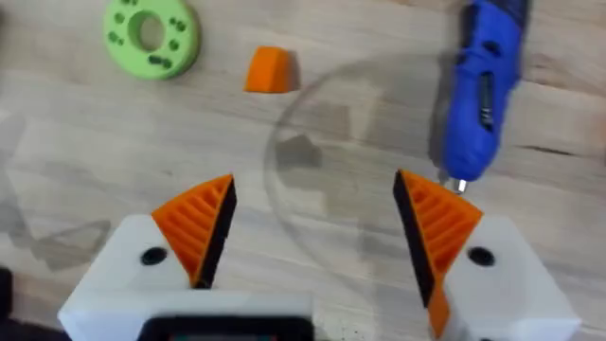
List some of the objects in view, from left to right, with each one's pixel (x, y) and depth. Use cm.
1. green plastic ring: [123, 19]; 33.7 cm
2. orange plastic block: [270, 71]; 27.3 cm
3. blue electric screwdriver: [489, 60]; 29.0 cm

